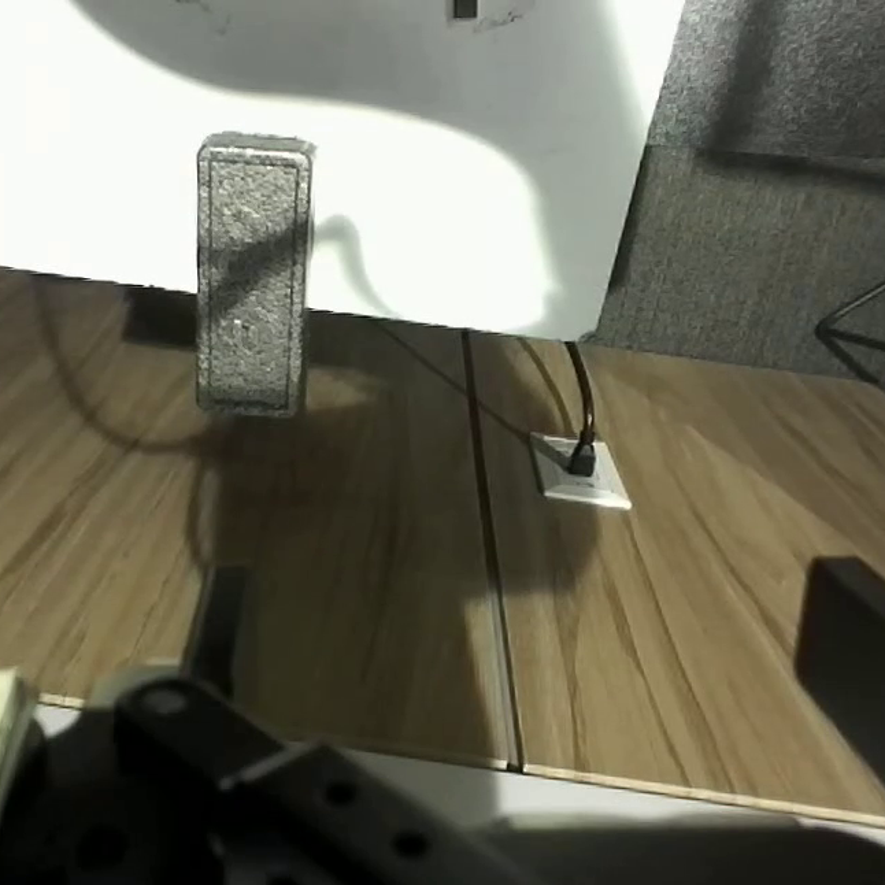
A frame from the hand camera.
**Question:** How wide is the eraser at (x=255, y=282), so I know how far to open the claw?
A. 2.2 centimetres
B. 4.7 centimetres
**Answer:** B. 4.7 centimetres

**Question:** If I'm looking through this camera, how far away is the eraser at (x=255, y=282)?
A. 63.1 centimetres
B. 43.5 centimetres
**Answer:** B. 43.5 centimetres

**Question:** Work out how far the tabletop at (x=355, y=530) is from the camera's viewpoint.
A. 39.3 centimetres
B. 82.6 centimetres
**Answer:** B. 82.6 centimetres

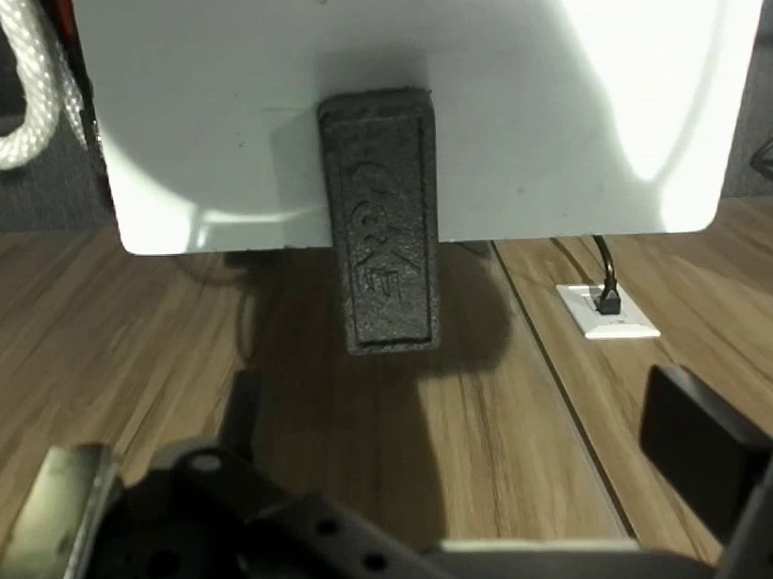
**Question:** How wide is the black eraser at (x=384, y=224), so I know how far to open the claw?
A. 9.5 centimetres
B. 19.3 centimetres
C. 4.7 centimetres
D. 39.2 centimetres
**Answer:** C. 4.7 centimetres

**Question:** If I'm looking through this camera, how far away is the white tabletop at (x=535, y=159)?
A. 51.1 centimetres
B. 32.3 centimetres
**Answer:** B. 32.3 centimetres

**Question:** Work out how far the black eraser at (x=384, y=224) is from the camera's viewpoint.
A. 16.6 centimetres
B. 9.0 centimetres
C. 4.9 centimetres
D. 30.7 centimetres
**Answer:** D. 30.7 centimetres

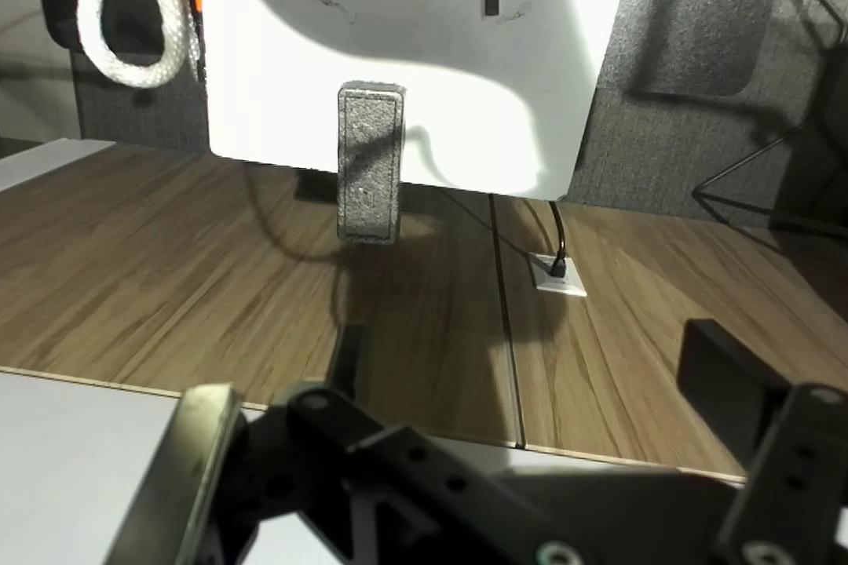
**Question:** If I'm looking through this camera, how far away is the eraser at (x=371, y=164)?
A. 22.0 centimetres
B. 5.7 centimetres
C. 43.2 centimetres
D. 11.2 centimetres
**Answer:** C. 43.2 centimetres

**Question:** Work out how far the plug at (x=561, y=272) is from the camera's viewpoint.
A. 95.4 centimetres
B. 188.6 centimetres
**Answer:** A. 95.4 centimetres

